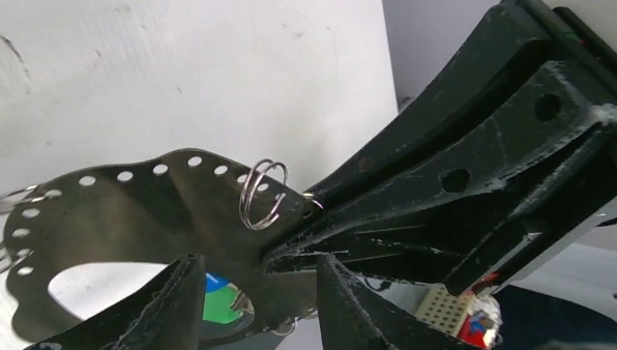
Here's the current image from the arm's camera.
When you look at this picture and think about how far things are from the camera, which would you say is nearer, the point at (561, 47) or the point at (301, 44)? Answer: The point at (561, 47) is the nearer one.
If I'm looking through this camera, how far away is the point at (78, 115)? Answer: 29.5 centimeters, roughly.
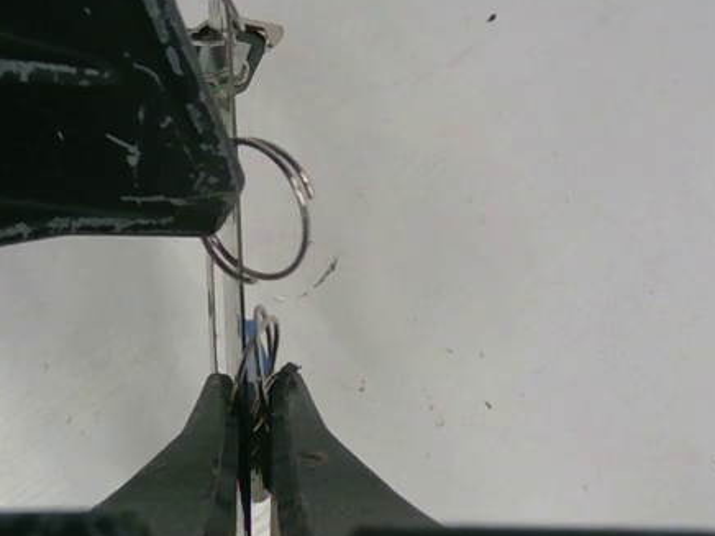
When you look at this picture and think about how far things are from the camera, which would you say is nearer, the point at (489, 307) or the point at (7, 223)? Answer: The point at (7, 223) is the nearer one.
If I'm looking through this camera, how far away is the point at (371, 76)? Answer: 35.3 centimeters, roughly.
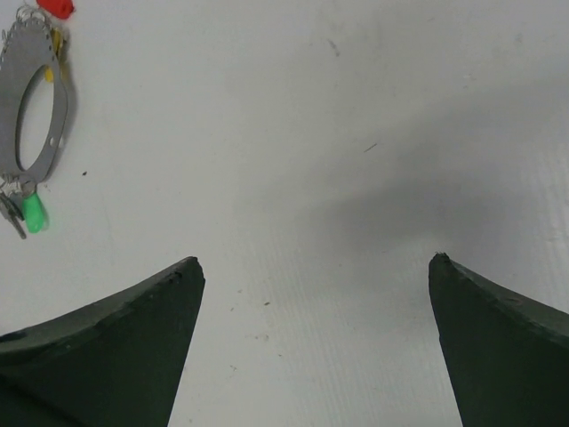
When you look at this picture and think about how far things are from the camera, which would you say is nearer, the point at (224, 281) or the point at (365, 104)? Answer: The point at (365, 104) is the nearer one.
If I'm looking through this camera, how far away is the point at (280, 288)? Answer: 27.6 centimeters, roughly.
